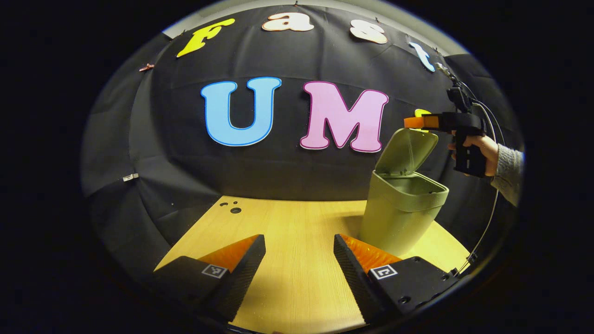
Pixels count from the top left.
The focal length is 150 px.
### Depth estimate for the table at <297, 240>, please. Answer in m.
0.463 metres

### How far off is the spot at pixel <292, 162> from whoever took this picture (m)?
0.596 metres

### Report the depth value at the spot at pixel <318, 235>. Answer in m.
0.491 metres

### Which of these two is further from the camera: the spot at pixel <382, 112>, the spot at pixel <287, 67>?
the spot at pixel <382, 112>

